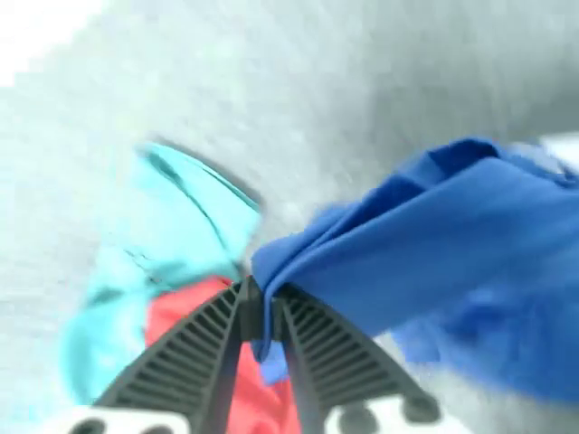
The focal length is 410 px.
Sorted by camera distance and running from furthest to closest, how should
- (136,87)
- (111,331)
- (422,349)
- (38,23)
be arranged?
(38,23) > (136,87) > (111,331) > (422,349)

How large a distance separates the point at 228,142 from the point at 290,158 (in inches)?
2.15

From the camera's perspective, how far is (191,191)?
330mm

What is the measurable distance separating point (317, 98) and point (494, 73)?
120 millimetres

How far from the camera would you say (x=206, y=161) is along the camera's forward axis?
334 mm

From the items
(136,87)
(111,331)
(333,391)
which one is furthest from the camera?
(136,87)

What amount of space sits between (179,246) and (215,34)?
174 millimetres

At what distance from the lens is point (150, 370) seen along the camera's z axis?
0.288 feet

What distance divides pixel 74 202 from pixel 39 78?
127 mm

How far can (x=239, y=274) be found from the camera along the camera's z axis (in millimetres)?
319

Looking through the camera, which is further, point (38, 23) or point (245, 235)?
point (38, 23)

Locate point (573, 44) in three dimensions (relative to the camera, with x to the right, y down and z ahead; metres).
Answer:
(0.182, -0.111, 0.259)

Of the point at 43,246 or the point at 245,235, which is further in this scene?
the point at 43,246

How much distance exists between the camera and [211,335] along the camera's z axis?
9.9 cm

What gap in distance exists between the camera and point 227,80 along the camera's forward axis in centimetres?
32.9

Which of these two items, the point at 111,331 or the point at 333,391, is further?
the point at 111,331

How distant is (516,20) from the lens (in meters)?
0.269

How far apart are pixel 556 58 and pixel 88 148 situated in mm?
371

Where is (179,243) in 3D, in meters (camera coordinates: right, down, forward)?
(-0.088, 0.021, 0.331)

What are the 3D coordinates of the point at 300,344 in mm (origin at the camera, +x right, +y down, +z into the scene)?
(3, 31, 100)

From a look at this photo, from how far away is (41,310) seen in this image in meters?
0.381

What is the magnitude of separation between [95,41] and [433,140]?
0.305 metres

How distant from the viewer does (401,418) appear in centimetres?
7.2
